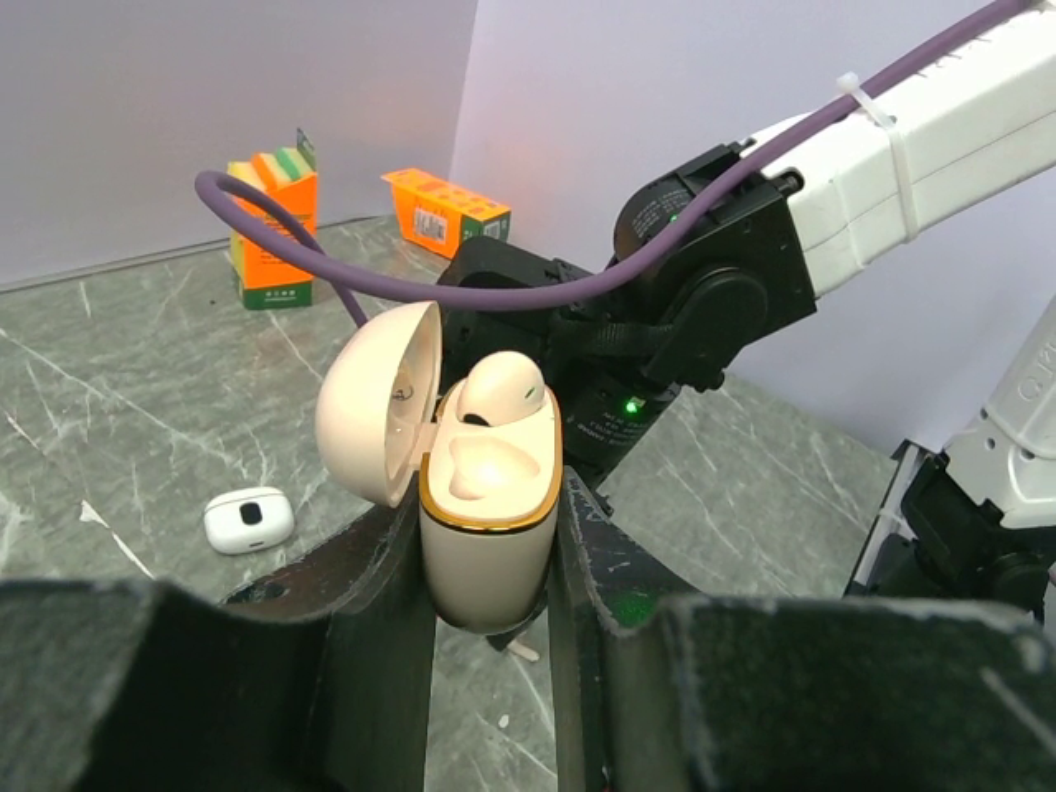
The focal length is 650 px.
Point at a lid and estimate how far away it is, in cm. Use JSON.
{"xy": [375, 405], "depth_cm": 9.3}
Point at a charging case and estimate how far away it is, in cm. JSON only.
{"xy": [489, 479], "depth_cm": 10.6}
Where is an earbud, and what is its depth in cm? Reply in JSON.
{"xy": [504, 388], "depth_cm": 11.8}
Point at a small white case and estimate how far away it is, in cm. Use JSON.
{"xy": [248, 520], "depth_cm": 40.9}
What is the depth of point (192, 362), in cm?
55.7
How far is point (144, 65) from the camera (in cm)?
60.0
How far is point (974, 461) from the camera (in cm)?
39.2
